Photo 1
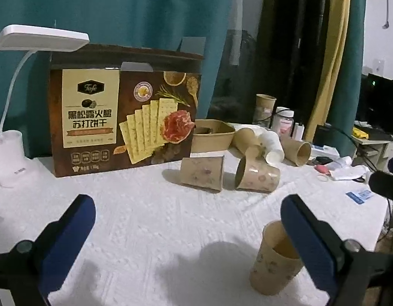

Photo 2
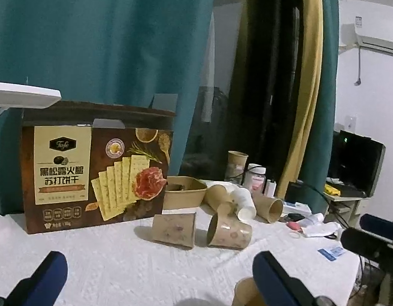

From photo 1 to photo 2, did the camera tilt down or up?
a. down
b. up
b.
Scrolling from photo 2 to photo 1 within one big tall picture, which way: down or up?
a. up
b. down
b.
